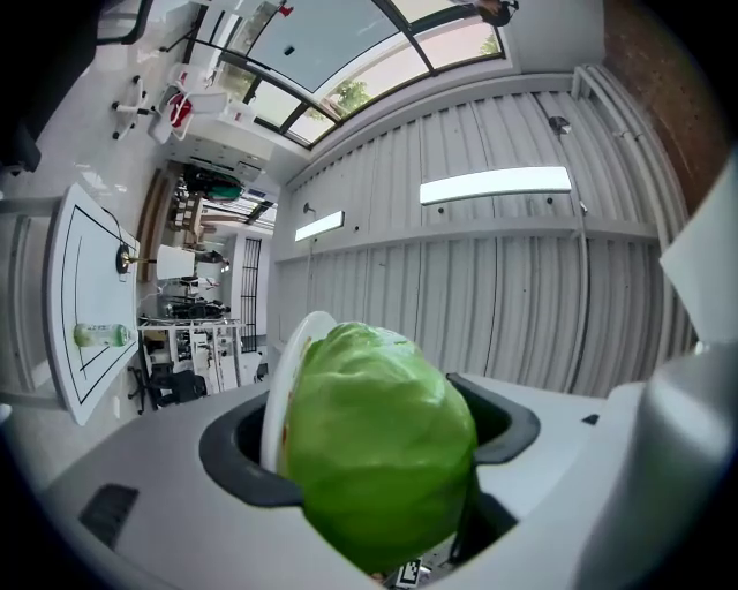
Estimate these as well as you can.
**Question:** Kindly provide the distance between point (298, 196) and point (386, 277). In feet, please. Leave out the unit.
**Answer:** 10.7

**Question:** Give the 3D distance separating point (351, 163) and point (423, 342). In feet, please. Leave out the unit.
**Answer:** 9.8

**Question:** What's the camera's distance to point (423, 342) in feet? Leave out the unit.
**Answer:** 5.7

